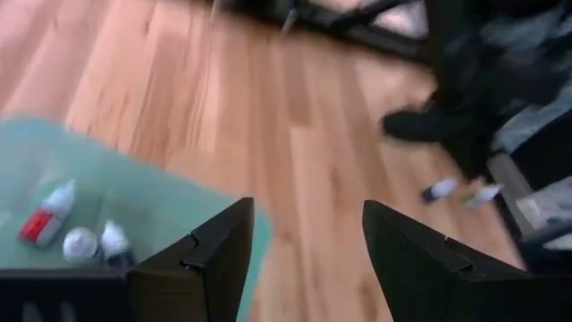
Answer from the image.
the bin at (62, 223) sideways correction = Left: 18.3 cm.
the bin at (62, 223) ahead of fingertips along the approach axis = 9.4 cm.
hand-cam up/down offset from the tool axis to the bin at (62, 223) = Down: 6.2 cm.
